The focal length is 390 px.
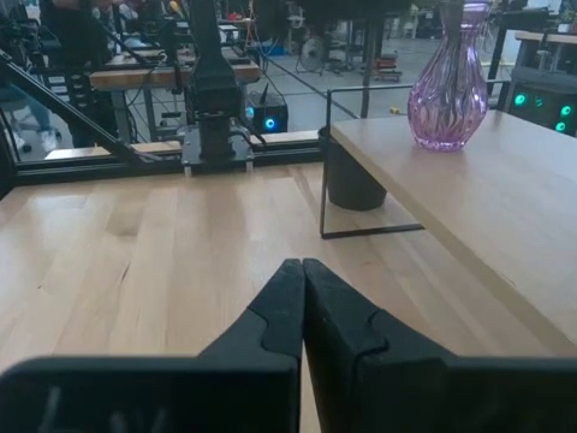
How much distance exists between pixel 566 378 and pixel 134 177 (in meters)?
0.68

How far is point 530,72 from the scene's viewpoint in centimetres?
342.0

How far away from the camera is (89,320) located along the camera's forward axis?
35.3cm

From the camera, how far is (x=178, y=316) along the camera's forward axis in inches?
14.22

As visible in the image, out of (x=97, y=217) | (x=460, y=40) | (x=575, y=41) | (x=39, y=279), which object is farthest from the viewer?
(x=575, y=41)

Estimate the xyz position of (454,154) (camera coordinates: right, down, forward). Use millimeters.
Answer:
(133, -50, 323)

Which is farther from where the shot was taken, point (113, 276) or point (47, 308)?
point (113, 276)

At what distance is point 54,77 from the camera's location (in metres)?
1.57

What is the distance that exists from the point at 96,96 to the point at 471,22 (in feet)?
5.72

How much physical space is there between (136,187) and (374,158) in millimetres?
425

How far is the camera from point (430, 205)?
24.8cm

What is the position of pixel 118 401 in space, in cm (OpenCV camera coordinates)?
(-1.5, 1.6, 3.3)

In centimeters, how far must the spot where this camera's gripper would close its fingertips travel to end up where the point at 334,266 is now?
33.0

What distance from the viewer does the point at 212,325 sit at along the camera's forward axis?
0.35 meters

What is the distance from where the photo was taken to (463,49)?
0.30 meters

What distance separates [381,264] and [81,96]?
5.492 feet

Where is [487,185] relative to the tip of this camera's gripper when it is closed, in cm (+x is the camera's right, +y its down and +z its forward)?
(12.9, -3.9, 15.9)

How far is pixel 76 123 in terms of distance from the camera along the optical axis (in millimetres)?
596

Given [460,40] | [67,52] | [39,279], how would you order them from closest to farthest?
[460,40] < [39,279] < [67,52]

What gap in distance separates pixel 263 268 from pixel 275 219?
109mm

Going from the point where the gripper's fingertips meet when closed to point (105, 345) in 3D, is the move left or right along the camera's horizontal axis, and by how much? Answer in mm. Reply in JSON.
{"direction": "left", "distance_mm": 162}

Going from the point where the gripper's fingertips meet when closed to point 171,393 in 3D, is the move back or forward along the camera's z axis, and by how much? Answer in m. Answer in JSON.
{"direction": "back", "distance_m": 0.076}

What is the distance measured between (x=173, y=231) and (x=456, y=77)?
356mm

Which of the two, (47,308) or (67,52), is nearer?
(47,308)

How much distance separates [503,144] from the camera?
34.5 cm

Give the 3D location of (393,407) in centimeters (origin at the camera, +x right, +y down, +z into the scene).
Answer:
(1.3, 2.5, 5.1)

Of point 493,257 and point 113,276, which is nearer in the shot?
point 493,257
